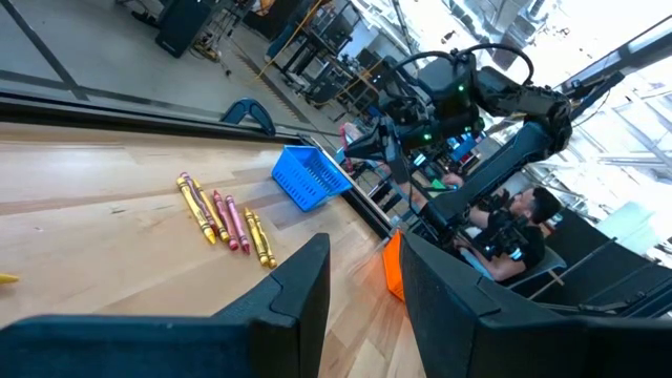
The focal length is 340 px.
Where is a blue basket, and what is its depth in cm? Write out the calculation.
Location: (311, 180)
Opposite edges: (283, 149), (328, 198)
Size in pixels = sqrt((328 - 283)^2 + (198 - 149)^2) = 67 px
True size: about 10.7 cm
Depth = focal length * true size / size in pixels = 340 * 10.7 / 67 = 54.3 cm
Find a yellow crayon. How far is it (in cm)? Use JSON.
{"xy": [183, 185], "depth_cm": 37.7}
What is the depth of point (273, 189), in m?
0.55
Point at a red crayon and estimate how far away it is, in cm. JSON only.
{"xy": [225, 216], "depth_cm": 38.9}
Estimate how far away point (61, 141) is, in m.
0.31
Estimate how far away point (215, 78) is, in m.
3.47
